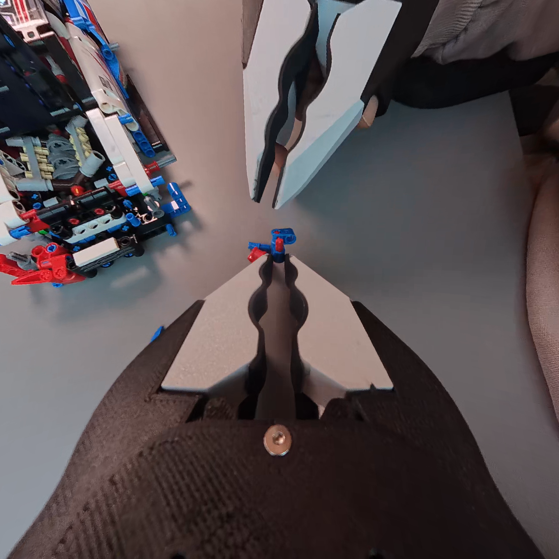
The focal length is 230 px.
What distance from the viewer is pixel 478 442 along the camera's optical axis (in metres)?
0.132

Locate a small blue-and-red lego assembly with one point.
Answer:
(279, 243)

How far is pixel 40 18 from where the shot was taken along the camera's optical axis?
141 millimetres

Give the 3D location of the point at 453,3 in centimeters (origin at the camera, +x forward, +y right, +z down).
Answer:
(15.6, 11.6, -18.4)

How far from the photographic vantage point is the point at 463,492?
4.5 centimetres

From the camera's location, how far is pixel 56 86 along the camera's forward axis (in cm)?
13.7

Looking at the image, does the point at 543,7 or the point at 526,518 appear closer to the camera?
the point at 526,518

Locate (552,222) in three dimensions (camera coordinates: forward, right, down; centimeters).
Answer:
(16.4, 19.1, -4.0)

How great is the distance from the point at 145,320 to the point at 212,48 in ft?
0.919

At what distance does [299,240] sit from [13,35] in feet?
0.608

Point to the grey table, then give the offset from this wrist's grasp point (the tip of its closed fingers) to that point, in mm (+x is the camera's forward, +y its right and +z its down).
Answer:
(393, 242), offset (20, 84, -13)

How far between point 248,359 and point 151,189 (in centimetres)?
13.7

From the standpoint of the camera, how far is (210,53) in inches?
9.44

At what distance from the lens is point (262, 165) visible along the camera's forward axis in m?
0.125

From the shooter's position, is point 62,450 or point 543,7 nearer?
point 62,450

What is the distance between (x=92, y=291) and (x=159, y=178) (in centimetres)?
8.9

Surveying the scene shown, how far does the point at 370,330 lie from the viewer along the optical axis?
3.26 inches

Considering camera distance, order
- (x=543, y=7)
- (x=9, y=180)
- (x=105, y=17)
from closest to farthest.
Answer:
(x=9, y=180) < (x=543, y=7) < (x=105, y=17)

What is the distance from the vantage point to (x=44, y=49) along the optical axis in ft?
0.469
